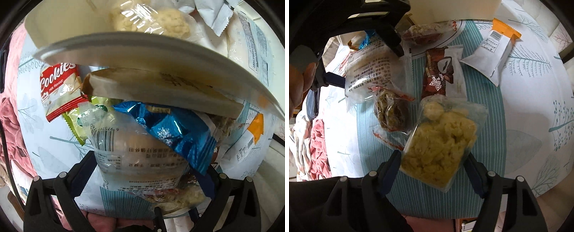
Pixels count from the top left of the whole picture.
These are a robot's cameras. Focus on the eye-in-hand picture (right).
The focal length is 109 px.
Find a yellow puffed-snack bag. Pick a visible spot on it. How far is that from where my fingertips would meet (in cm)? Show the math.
Where the fingertips would meet: at (433, 153), depth ≈ 12.9 cm
Yellow puffed-snack bag: at (440, 143), depth ≈ 9.4 cm
Forward = object depth - fingertip depth = 9.4 - 12.9 = -3.5 cm
Right of the fingertips ≈ 0.6 cm
Down from the fingertips ≈ -1.9 cm
Distance = √(forward² + right² + down²) = √((-3.5)² + 0.6² + (-1.9)²) = 4.0 cm
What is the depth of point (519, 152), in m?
0.105
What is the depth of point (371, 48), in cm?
10.3
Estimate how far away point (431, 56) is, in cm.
12.0
